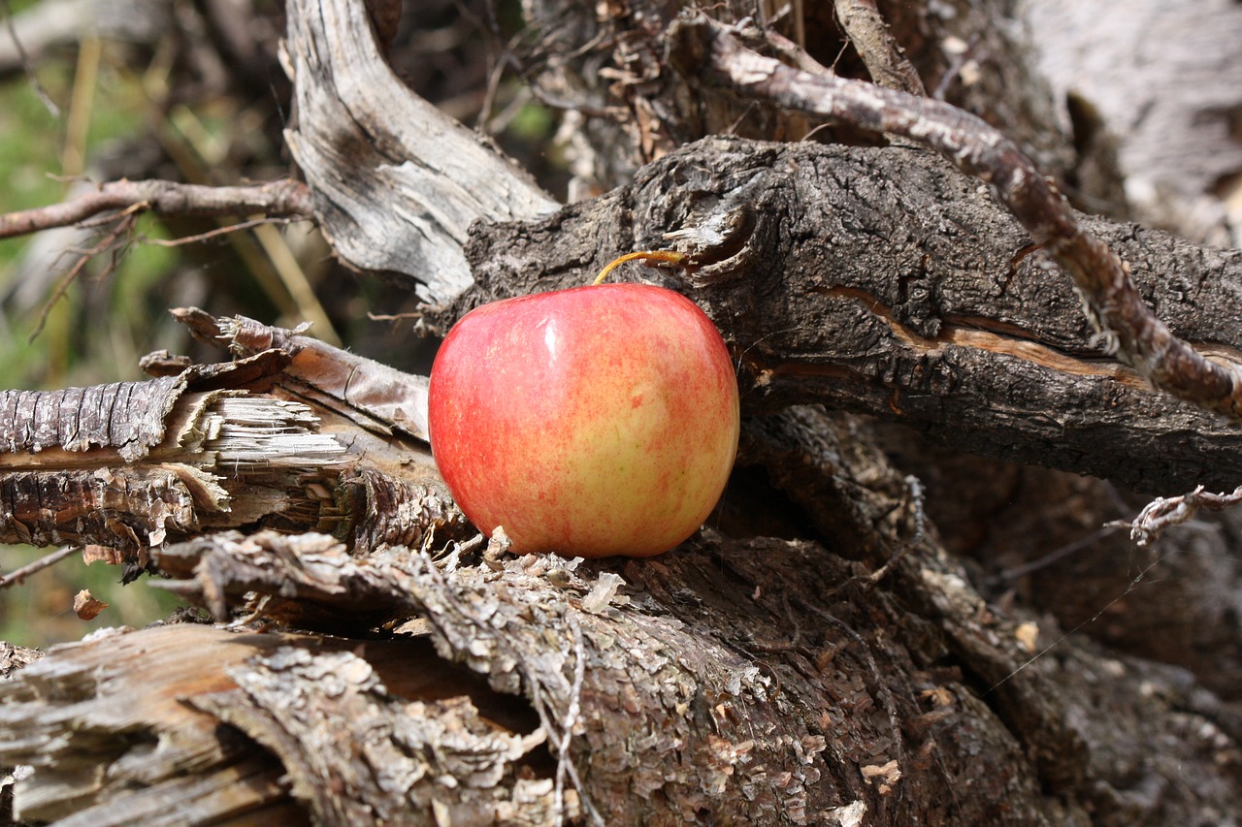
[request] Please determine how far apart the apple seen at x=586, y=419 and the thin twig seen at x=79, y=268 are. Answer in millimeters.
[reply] 199 mm.
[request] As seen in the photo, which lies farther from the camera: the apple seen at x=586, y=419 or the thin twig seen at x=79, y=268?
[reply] The thin twig.
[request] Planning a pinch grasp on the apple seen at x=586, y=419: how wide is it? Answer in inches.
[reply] 2.7 in.
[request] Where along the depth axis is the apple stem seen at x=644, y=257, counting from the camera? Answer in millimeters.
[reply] 307 mm.
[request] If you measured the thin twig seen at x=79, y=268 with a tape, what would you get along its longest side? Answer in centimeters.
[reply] 5.0 cm.
